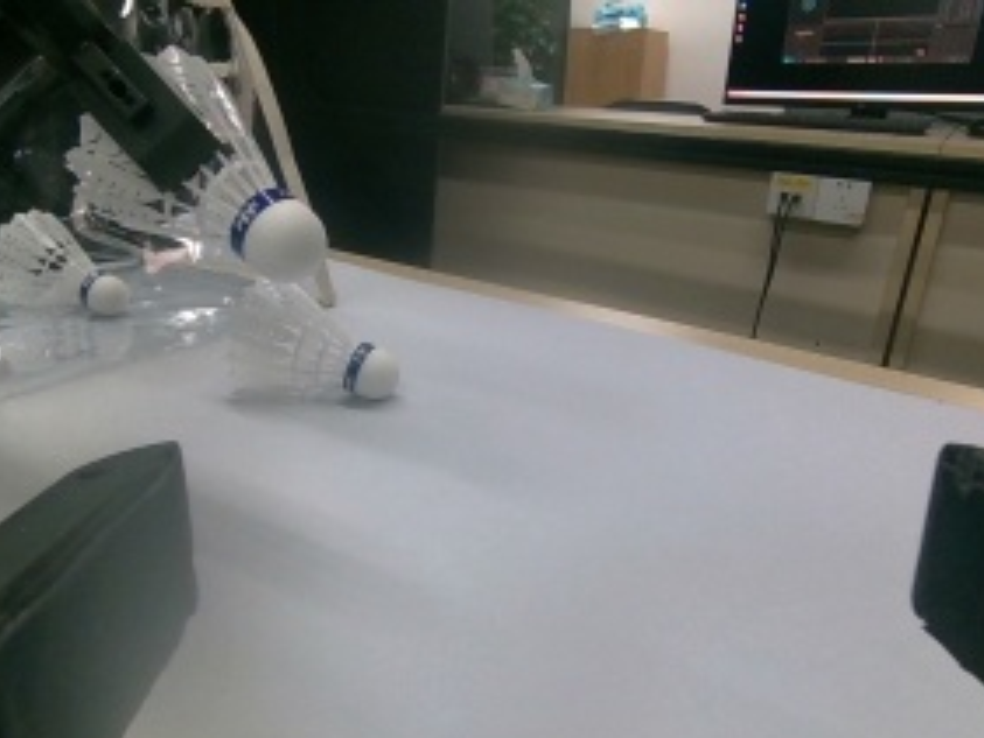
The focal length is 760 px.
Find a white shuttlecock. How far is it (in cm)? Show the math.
Pixel: (40, 271)
Edges: (54, 306), (61, 222)
Size in pixels = √((61 - 54)² + (306 - 222)²) = 84 px
Real size ≈ 4.4 cm
Distance = focal length × real size / size in pixels = 760 × 4.4 / 84 = 39.8 cm
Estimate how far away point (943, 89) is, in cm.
127.4
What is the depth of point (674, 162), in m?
1.300
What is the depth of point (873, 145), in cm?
113.2
